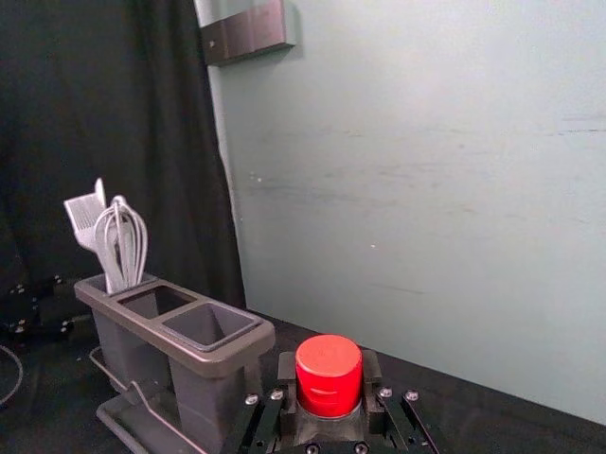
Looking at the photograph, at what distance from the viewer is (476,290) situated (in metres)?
0.70

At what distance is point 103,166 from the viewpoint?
0.87 metres

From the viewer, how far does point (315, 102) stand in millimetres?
808

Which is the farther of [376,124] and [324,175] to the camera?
[324,175]

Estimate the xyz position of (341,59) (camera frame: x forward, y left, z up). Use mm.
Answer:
(744, -78, 339)

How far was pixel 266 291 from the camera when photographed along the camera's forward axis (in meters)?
1.07

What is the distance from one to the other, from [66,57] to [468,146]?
0.83m

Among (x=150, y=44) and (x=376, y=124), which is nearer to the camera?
(x=376, y=124)

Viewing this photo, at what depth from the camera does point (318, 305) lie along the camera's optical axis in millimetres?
961

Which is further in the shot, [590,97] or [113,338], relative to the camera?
[590,97]

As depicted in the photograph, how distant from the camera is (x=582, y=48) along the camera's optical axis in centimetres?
52.0

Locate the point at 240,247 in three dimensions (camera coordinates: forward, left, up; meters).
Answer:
(1.084, 0.181, -0.057)

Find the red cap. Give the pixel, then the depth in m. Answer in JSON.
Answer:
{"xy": [329, 375], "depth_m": 0.134}

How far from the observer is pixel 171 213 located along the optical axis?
0.98 metres

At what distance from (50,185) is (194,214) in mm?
332

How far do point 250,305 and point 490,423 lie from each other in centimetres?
83.1

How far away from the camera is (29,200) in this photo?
78.8 cm

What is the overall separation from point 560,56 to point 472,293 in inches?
16.38
